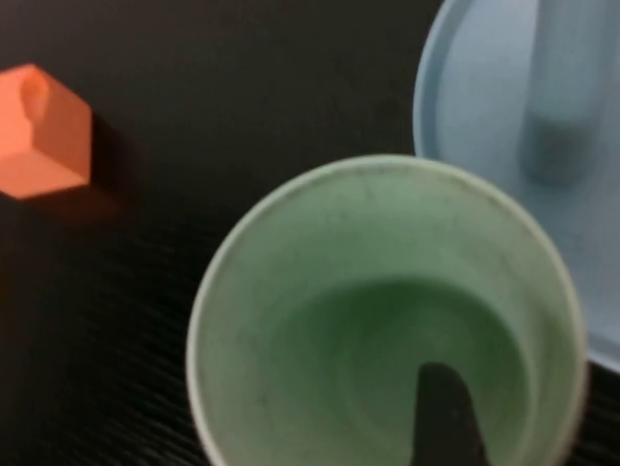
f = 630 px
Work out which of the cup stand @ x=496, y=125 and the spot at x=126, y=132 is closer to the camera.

the cup stand @ x=496, y=125

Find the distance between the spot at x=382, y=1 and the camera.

about 11.4 inches

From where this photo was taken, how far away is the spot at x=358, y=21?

about 11.4 inches

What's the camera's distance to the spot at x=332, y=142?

about 10.8 inches

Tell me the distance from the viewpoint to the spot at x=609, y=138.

about 9.6 inches

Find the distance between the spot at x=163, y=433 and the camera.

about 10.0 inches

